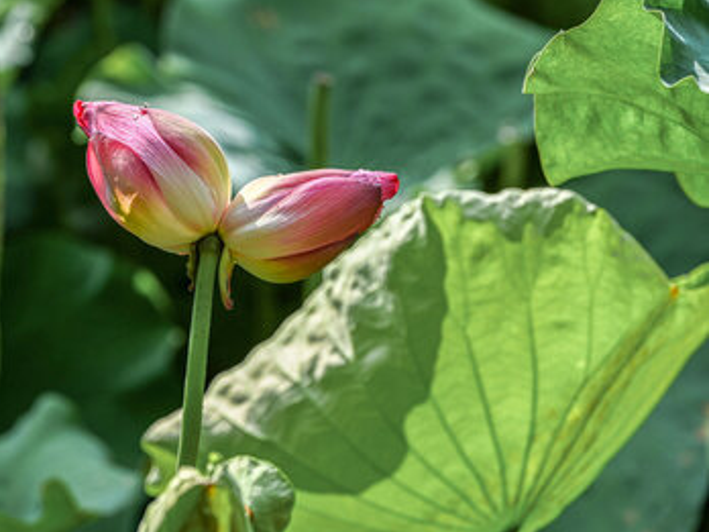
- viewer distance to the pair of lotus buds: 43 inches.
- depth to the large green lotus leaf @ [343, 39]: 92 inches.
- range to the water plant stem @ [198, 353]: 42 inches.
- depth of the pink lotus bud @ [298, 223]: 43 inches.
